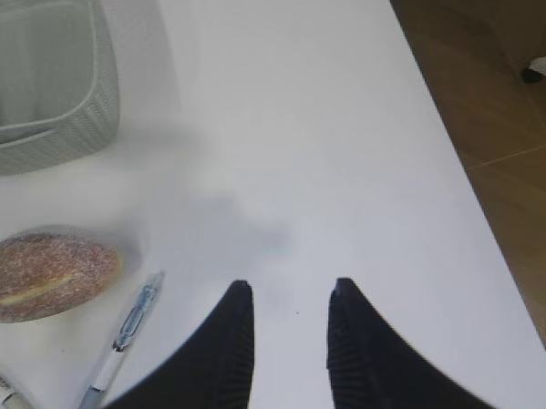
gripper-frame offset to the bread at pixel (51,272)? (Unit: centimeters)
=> left 16.8 centimeters; down 11.0 centimeters; forward 17.8 centimeters
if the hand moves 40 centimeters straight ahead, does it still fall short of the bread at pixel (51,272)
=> no
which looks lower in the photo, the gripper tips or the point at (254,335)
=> the point at (254,335)
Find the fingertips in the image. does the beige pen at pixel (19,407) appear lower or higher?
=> lower
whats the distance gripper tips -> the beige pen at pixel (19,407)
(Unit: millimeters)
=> 328 millimeters
